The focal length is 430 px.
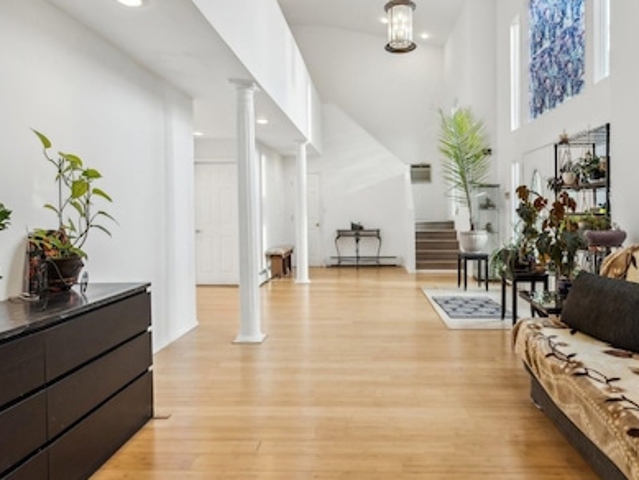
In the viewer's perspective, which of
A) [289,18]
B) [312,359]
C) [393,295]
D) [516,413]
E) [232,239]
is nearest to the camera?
[516,413]

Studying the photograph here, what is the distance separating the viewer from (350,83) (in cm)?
1030

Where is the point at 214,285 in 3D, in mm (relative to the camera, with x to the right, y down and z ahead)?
(-1655, 710, 7248)

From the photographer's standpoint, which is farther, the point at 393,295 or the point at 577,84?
the point at 393,295

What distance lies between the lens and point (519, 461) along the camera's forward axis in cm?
202

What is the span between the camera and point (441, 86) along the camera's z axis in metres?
9.93

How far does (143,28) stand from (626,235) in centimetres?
361

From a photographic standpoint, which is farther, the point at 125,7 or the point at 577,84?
the point at 577,84

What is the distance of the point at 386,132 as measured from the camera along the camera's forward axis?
1052cm

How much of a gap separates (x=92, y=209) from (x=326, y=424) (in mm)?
2057

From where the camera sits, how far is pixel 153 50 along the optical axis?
10.5 feet

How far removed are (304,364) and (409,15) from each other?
397cm

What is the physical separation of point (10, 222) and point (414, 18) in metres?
8.20

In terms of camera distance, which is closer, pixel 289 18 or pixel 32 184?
pixel 32 184

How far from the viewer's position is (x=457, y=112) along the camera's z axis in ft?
22.4

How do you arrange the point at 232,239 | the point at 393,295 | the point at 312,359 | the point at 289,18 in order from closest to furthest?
the point at 312,359 → the point at 393,295 → the point at 232,239 → the point at 289,18

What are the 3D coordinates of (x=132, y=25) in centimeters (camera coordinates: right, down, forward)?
(-116, -136, 278)

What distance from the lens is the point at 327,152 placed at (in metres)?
9.85

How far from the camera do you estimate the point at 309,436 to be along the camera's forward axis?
2.36 metres

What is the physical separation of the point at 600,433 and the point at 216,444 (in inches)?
70.3

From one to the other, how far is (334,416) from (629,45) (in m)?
3.18

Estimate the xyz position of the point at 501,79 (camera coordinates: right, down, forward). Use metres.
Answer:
(2.90, -2.53, 6.48)

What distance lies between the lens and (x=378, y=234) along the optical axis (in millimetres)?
9733
